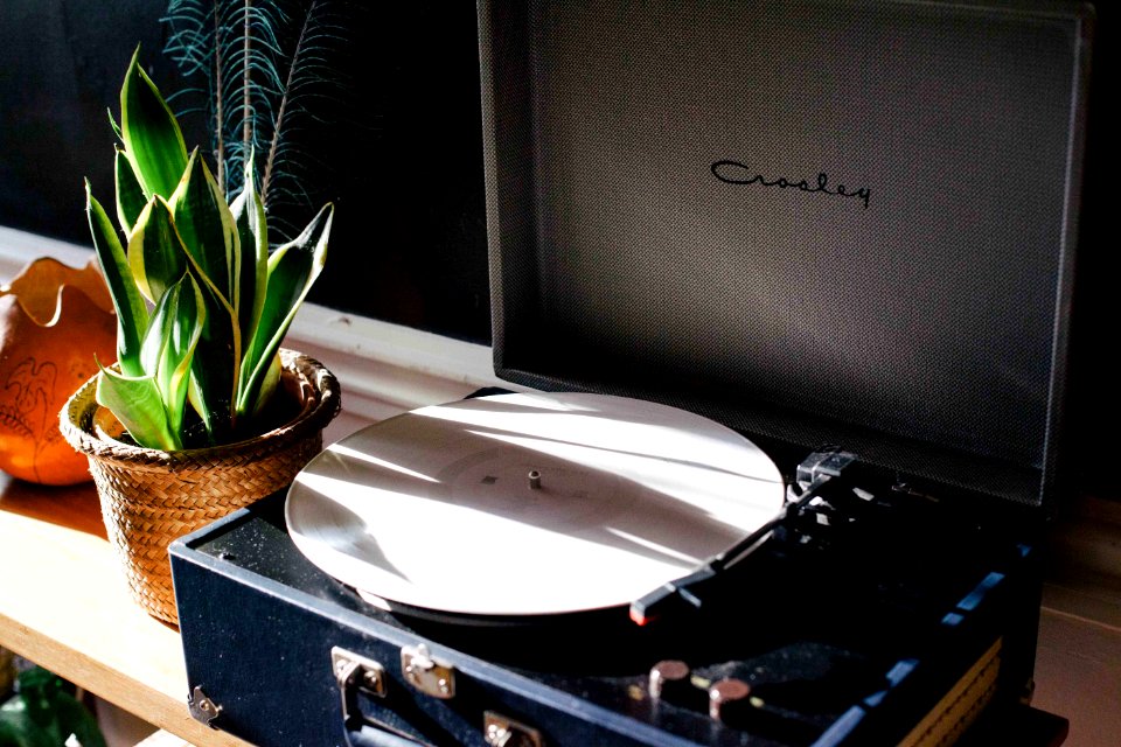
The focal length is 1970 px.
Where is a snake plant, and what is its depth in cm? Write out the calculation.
Position in the image: (192, 286)
Opposite edges: (139, 51), (213, 444)
Apparent size = sqrt((213 - 139)^2 + (444 - 51)^2) = 400 px
Actual size: about 26.2 cm
Distance from the camera = focal length * actual size / apparent size = 1970 * 26.2 / 400 = 129.0 cm
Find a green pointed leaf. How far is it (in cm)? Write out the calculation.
Position in the image: (284, 299)
Opposite edges: (239, 411), (328, 203)
Apparent size = sqrt((328 - 239)^2 + (411 - 203)^2) = 226 px
Actual size: about 15.3 cm
Distance from the camera = focal length * actual size / apparent size = 1970 * 15.3 / 226 = 133.4 cm
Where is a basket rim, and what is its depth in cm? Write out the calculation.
Position in the image: (259, 446)
Opposite edges: (68, 441), (341, 402)
Apparent size = sqrt((341 - 68)^2 + (441 - 402)^2) = 276 px
Actual size: about 18.5 cm
Distance from the camera = focal length * actual size / apparent size = 1970 * 18.5 / 276 = 132.0 cm
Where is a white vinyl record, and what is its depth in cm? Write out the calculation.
Position in the image: (530, 502)
Opposite edges: (289, 519), (782, 488)
Apparent size = sqrt((782 - 289)^2 + (519 - 488)^2) = 494 px
Actual size: about 29.8 cm
Distance from the camera = focal length * actual size / apparent size = 1970 * 29.8 / 494 = 118.8 cm
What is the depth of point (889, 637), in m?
1.071
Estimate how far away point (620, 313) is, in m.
1.390
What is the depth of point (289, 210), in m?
1.642
